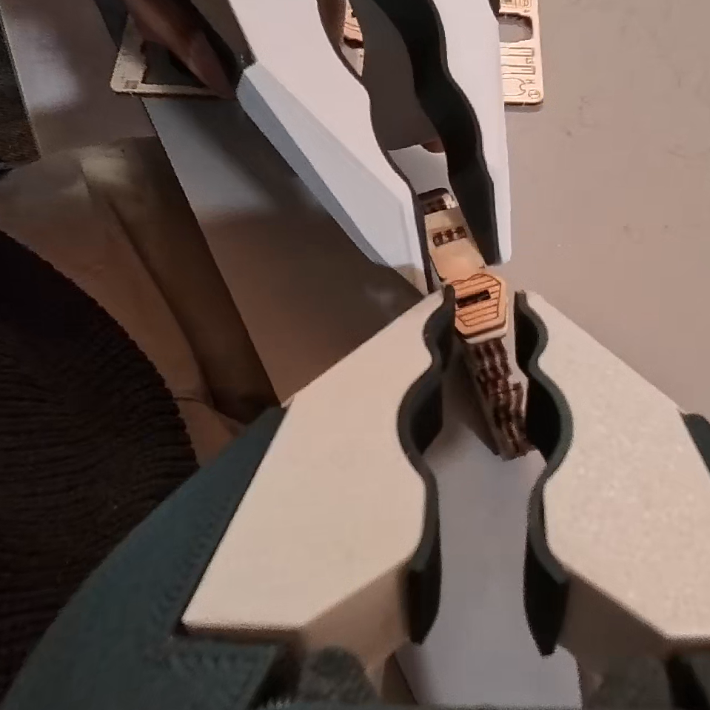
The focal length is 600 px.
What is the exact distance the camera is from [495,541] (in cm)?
17.2

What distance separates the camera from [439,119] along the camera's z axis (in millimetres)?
159

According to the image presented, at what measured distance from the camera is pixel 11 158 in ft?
3.939

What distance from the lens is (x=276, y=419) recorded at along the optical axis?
0.097 m

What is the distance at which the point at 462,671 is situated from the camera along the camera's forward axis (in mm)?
162

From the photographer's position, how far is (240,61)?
13.2 centimetres
